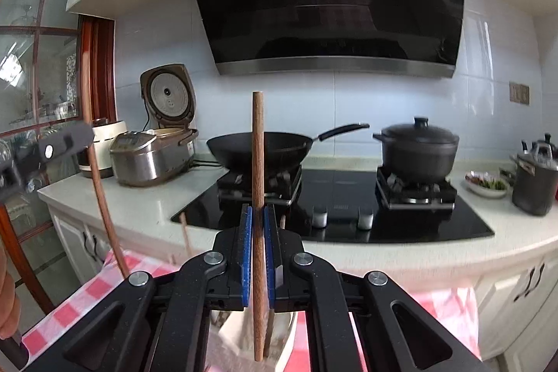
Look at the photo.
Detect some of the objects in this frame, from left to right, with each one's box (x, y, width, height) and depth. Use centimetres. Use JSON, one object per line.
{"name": "cream kitchen appliance", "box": [78, 118, 49, 60], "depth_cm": 86.2}
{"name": "silver rice cooker", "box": [109, 127, 89, 60], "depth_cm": 75.3}
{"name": "cream kitchen appliance", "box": [110, 64, 88, 123], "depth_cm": 76.1}
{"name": "black gas stove", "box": [172, 168, 322, 75], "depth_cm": 59.7}
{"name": "black wok", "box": [207, 124, 163, 51], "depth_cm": 56.9}
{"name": "black cooking pot", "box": [373, 117, 86, 67], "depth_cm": 47.7}

